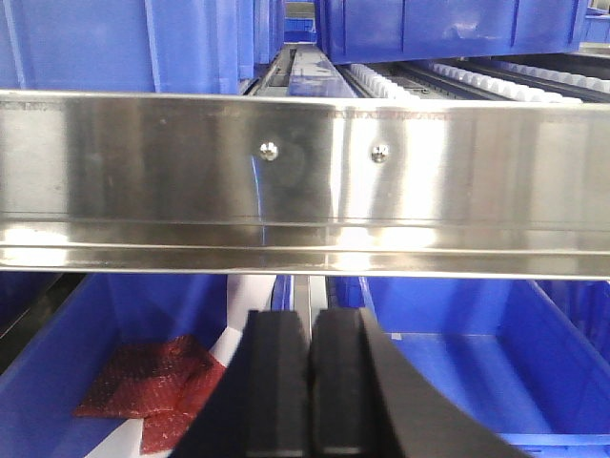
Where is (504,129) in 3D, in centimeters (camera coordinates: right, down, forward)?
(10.1, -4.2, 24.0)

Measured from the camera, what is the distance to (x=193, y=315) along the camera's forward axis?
0.95m

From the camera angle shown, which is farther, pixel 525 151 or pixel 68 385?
pixel 68 385

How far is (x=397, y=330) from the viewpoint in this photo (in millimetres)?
969

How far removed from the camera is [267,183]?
9.79 inches

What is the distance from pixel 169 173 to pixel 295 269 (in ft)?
0.29

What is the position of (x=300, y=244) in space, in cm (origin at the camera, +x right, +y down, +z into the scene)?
(-0.2, 1.8, 26.5)

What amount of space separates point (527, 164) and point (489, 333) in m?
0.81

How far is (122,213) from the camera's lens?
25.3 centimetres

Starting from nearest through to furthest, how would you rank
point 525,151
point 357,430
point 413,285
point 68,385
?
point 357,430, point 525,151, point 68,385, point 413,285

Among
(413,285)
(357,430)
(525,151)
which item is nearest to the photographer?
(357,430)

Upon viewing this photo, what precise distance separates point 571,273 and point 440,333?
0.73m

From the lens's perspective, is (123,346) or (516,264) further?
(123,346)

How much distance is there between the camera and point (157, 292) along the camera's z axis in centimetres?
92.4

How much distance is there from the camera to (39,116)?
23.8 centimetres

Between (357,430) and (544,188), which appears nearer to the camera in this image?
(357,430)

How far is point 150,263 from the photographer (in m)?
0.27

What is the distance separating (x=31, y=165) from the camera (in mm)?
245

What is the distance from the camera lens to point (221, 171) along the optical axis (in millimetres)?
245

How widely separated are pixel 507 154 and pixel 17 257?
272 mm

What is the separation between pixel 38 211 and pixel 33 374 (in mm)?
501

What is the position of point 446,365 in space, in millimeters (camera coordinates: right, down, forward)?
(267, 288, 894)

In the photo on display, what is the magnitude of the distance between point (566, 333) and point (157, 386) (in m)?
0.68
